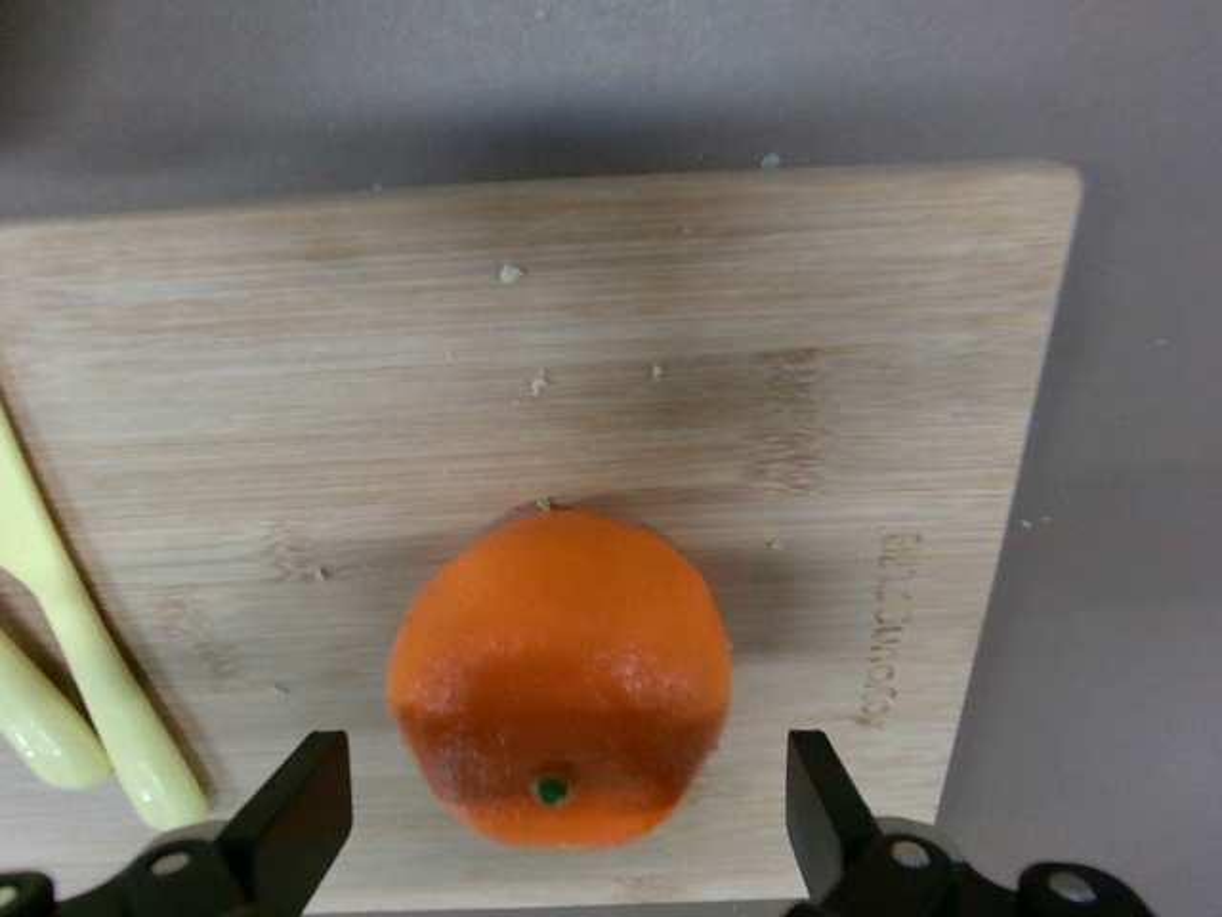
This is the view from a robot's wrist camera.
| the orange real width (metres) | 0.072 |
| viewer distance to the orange (metres) | 0.139 |
| the wooden cutting board camera distance (metres) | 0.159 |
| 3D distance between the orange @ column 558, row 669 and the wooden cutting board @ column 764, row 344 (metres) | 0.080 |
